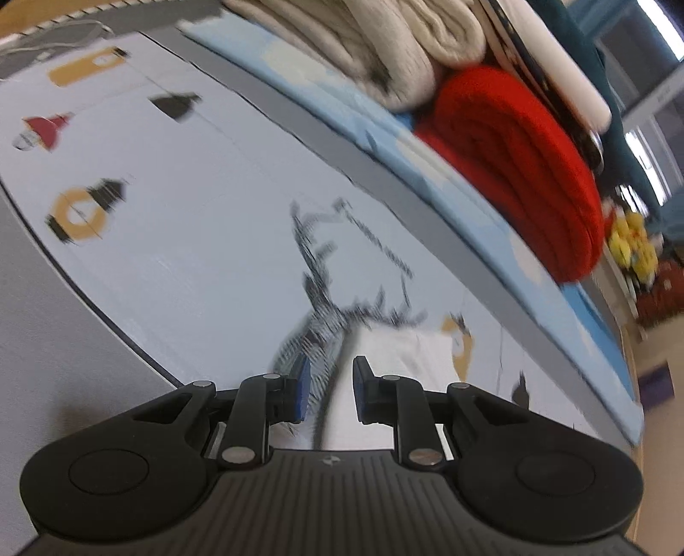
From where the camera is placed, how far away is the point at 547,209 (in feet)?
1.86

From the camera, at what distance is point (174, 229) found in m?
0.25

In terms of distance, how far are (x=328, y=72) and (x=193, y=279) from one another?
0.48 m

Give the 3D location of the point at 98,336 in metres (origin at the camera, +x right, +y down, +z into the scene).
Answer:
(-0.168, 0.036, 0.178)

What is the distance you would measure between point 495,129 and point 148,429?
671 mm

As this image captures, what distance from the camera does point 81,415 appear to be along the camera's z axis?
0.15 meters

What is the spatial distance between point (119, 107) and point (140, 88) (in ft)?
0.17

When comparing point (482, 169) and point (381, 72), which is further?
point (482, 169)

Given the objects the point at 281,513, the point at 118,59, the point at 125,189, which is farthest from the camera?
the point at 118,59

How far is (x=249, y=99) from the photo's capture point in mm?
384

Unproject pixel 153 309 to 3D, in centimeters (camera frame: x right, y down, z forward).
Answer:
(-13.6, 1.8, 21.0)

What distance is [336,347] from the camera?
0.28 m

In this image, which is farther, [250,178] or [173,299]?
[250,178]

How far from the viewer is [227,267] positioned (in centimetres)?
26.0

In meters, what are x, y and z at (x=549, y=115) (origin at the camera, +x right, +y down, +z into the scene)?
(0.462, -0.366, 0.495)

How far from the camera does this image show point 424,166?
50.3 centimetres

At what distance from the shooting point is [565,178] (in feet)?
1.61

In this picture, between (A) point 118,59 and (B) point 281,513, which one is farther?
(A) point 118,59

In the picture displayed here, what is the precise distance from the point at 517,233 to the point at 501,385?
1.352 feet

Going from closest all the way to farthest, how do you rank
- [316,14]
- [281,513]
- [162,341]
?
[281,513]
[162,341]
[316,14]

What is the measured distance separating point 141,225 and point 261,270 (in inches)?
4.55

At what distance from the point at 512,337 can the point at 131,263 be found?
1.717ft

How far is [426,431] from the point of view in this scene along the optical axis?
0.07 meters
